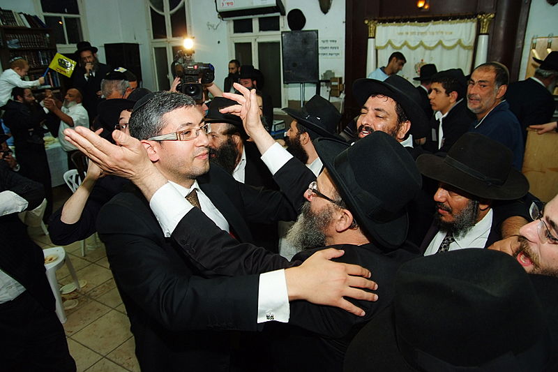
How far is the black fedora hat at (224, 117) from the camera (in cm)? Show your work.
Edge pixels: (204, 118), (240, 119)
True size ≈ 19.6 cm
Apparent size = sqrt((240 - 204)^2 + (119 - 118)^2) = 36 px
Focal length ≈ 400 px
Depth = focal length * true size / apparent size = 400 * 19.6 / 36 = 217.8 cm
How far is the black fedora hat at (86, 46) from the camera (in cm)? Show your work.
Edge pixels: (76, 47), (97, 48)
True size ≈ 26.8 cm
Apparent size = sqrt((97 - 76)^2 + (48 - 47)^2) = 21 px
Depth = focal length * true size / apparent size = 400 * 26.8 / 21 = 510.5 cm
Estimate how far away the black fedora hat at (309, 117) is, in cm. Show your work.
Edge pixels: (282, 109), (339, 137)
True size ≈ 29.3 cm
Apparent size = sqrt((339 - 282)^2 + (137 - 109)^2) = 64 px
Depth = focal length * true size / apparent size = 400 * 29.3 / 64 = 183.1 cm
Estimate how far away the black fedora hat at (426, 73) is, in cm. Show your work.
Edge pixels: (433, 63), (421, 82)
True size ≈ 20.7 cm
Apparent size = sqrt((433 - 421)^2 + (82 - 63)^2) = 22 px
Depth = focal length * true size / apparent size = 400 * 20.7 / 22 = 376.4 cm
